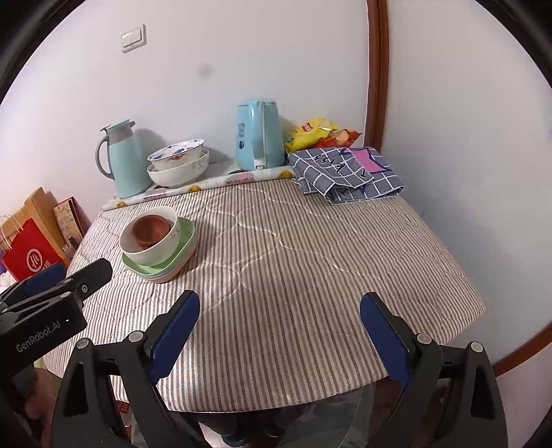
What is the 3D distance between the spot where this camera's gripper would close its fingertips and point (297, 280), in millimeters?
199

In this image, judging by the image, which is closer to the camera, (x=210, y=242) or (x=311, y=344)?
(x=311, y=344)

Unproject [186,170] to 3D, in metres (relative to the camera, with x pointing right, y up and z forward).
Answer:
(-0.245, 0.169, 0.497)

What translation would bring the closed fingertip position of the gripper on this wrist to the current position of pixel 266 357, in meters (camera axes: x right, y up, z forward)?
(-0.018, -0.119, 0.108)

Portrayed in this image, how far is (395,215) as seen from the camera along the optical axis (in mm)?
444

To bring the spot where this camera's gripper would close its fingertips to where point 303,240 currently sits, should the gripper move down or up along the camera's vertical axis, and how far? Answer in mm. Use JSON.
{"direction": "up", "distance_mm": 26}

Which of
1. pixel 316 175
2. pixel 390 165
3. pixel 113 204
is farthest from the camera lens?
pixel 390 165

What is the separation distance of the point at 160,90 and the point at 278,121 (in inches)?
15.90

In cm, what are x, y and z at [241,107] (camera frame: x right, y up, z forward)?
(-10.7, 34.8, 50.1)

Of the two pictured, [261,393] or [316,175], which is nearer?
[261,393]

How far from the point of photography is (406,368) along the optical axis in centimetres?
5.9

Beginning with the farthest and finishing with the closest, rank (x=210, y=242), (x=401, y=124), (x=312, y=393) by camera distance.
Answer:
(x=401, y=124), (x=210, y=242), (x=312, y=393)

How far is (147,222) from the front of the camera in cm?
33.8

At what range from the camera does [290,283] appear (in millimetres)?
319

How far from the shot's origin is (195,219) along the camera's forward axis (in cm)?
44.5

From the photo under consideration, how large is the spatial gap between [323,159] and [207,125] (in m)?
0.392

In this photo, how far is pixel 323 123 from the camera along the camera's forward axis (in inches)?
23.04

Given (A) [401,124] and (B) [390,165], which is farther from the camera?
(B) [390,165]

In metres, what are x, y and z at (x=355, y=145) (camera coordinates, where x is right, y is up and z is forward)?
(0.298, 0.351, 0.750)

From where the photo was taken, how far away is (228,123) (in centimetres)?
61.2

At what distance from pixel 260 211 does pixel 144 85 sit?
1.910 ft

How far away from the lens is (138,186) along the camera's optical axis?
0.542 m

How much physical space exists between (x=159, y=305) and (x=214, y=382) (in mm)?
154

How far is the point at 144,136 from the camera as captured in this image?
1.829ft

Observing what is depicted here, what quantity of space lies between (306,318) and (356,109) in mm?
729

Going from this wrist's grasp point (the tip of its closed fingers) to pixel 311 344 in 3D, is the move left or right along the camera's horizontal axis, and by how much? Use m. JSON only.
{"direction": "right", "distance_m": 0.039}

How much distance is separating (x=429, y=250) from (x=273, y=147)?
467 mm
